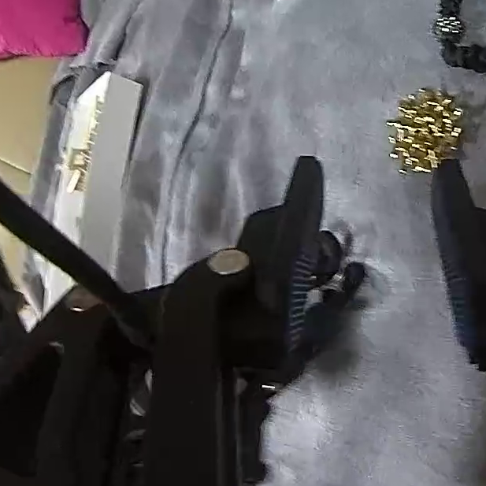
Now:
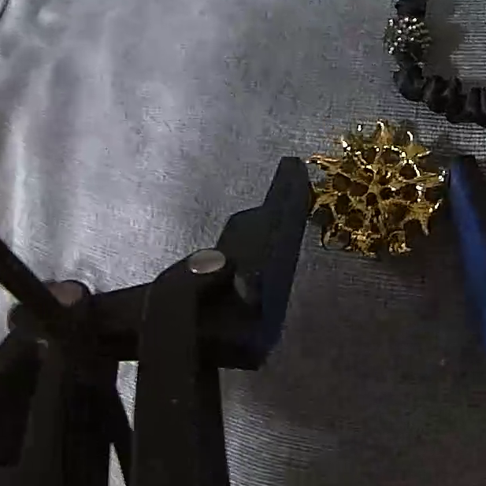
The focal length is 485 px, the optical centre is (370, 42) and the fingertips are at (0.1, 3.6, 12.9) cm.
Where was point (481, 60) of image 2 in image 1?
out of view
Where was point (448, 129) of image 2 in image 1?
[478, 78]
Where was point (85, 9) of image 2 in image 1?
[261, 79]
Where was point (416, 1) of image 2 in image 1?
[449, 6]
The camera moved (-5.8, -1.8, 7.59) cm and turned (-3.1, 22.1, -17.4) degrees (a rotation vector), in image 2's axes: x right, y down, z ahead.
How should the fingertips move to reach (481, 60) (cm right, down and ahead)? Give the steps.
Match in image 1: out of view, so can't triangulate
Depth by eye ≈ 13.8 cm
Right of the camera = (x - centre x) · depth / focal length = (481 - 370) · 13.8 / 485 = 3.2 cm
Down from the camera = (y - centre y) · depth / focal length = (60 - 42) · 13.8 / 485 = 0.5 cm
From the fingertips = (right, down, depth) - fingertips = (3.2, 0.5, 13.8) - (0.1, 3.6, 12.9) = (3.1, -3.1, 0.9) cm
Between the fingers? no
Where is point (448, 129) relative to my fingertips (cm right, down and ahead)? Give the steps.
Match in image 1: (478, 78)
Lens distortion: small
Corrected for the turn = (478, 78) rotated by (3.1, -22.1, 17.4) degrees = (280, 54)
Parallax in x = 280 - 448 = -168 px
Pixels from centre = 280 - 370 = -90 px
Depth = (focal length · move right - pixels from centre · move ahead) / parallax = (485 · (-5.8) - (-90) · 7.59) / (-168) = (-2813 - (-683.1)) / (-168) = -2129.9 / (-168) = 12.7 cm
Right of the camera = (x - centre x) · depth / focal length = (448 - 370) · 12.7 / 485 = 2.0 cm
Down from the camera = (y - centre y) · depth / focal length = (129 - 42) · 12.7 / 485 = 2.3 cm
From the fingertips = (right, down, depth) - fingertips = (2.0, 2.3, 12.7) - (0.1, 3.6, 12.9) = (1.9, -1.3, -0.2) cm
Between the fingers? maybe
